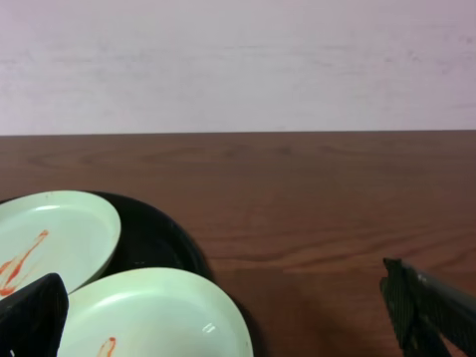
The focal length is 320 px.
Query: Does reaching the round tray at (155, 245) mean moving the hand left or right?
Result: Left.
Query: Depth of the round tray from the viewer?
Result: About 34.9cm.
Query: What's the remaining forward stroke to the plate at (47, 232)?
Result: About 23.2cm.
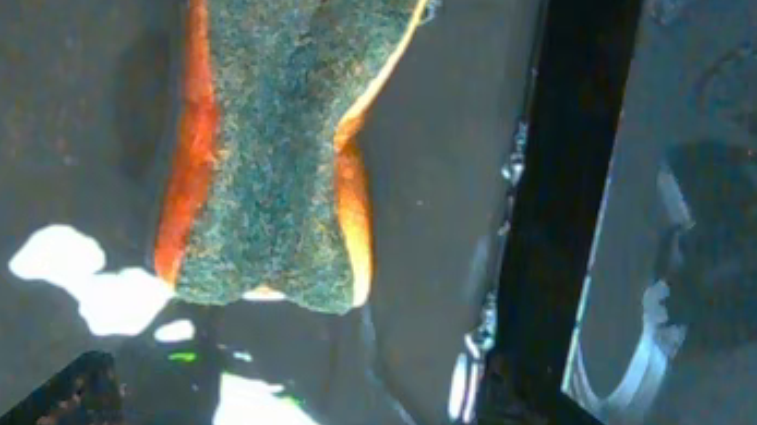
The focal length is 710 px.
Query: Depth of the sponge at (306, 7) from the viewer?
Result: About 15.7cm.
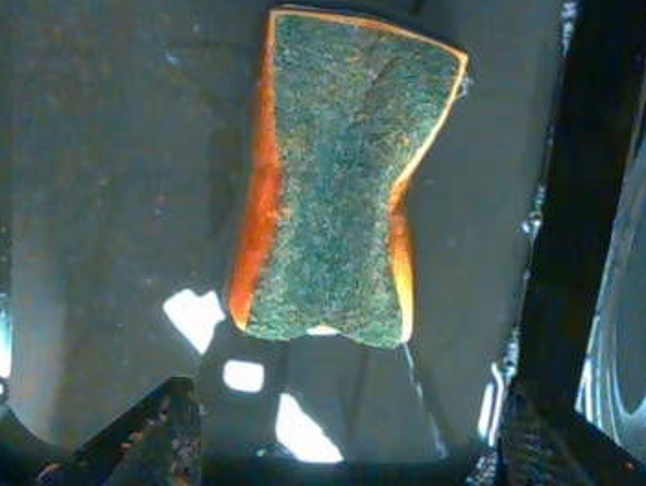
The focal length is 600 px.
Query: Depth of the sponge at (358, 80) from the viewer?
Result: About 15.7cm.
